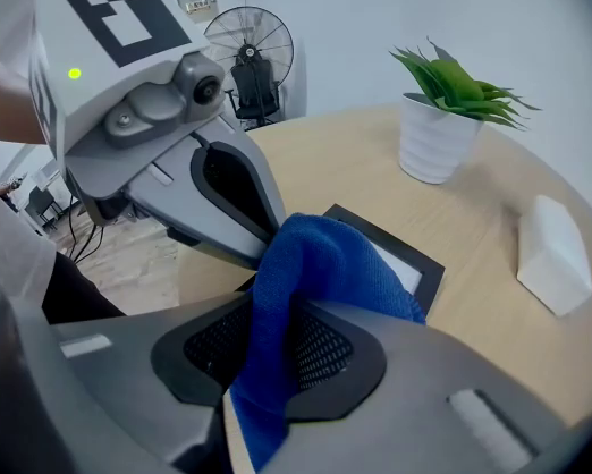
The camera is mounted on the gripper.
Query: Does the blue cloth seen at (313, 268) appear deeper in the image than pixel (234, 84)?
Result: No
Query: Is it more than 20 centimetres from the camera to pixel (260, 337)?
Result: No
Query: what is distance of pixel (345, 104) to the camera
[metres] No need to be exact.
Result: ~1.04 metres
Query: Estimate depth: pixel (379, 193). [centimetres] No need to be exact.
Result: ~19 centimetres
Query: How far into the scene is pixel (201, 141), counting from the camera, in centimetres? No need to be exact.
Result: ~8 centimetres
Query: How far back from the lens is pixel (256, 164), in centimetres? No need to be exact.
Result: ~11 centimetres
